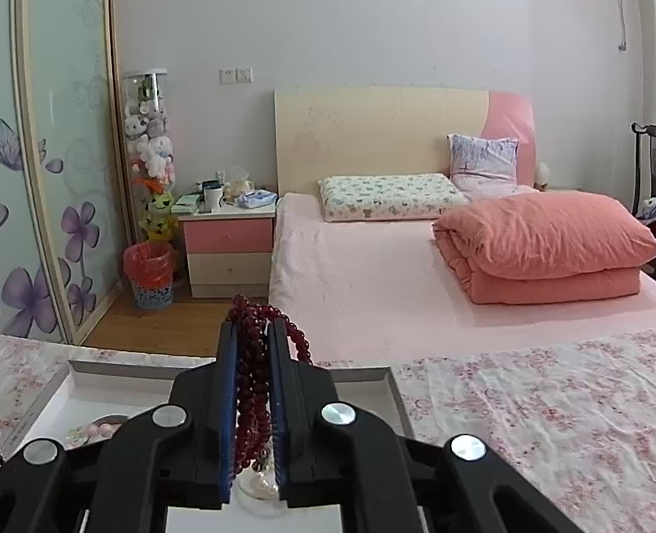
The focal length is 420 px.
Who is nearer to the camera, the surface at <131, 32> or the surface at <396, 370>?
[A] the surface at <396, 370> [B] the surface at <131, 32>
[A]
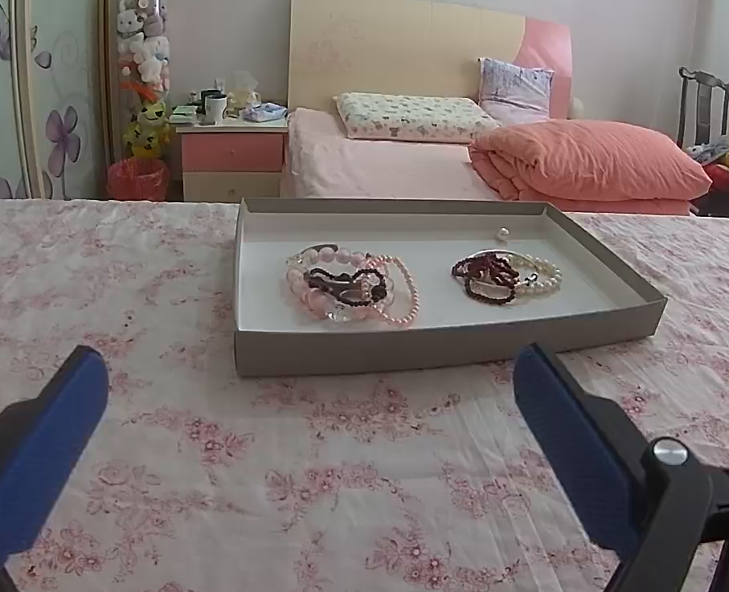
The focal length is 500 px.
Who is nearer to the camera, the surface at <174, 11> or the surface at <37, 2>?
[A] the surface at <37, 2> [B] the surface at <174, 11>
[A]
